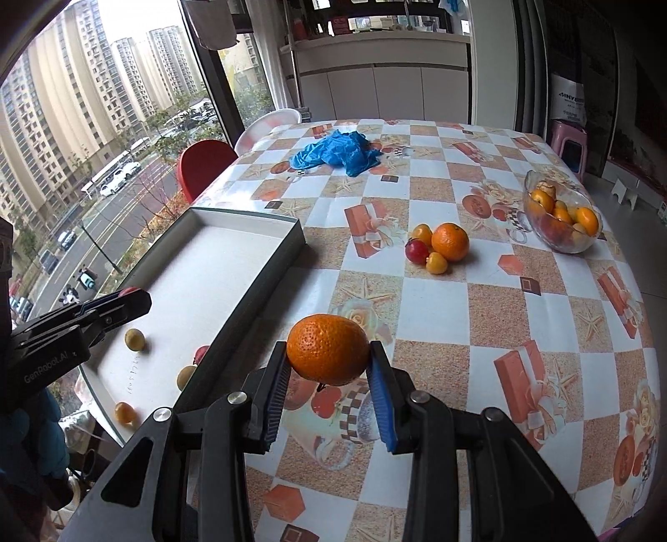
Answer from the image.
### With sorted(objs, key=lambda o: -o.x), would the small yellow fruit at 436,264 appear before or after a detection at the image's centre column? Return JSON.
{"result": "before"}

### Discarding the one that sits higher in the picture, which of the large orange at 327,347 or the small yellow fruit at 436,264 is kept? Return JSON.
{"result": "the large orange"}

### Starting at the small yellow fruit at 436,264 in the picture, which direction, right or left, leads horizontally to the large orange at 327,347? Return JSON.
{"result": "left"}

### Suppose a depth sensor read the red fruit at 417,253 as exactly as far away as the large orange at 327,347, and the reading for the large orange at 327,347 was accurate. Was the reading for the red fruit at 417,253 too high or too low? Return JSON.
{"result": "too low"}

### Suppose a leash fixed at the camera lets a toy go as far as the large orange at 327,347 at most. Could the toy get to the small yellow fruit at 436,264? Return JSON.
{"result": "no"}

